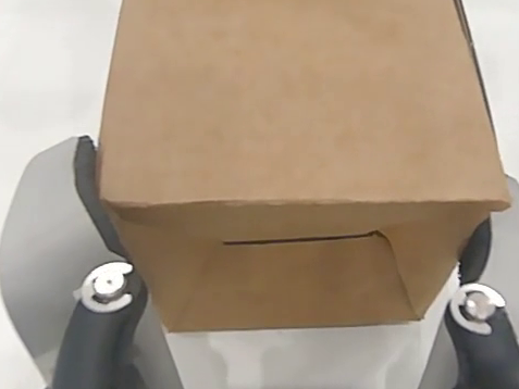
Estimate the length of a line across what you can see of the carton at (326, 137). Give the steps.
Physical size ≈ 7.9 cm
Edges: (99, 137), (495, 137)
Size in the image = 495 − 99 = 396 px
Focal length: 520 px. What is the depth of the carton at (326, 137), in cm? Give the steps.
Depth = focal length × physical size / size in the image = 520 × 7.9 / 396 = 10.4 cm
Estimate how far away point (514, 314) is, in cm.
9.1
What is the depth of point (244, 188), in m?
0.096
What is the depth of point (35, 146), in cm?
19.4
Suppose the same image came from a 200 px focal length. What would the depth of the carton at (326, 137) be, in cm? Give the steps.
Depth = focal length × physical size / size in the image = 200 × 7.9 / 396 = 4.0 cm
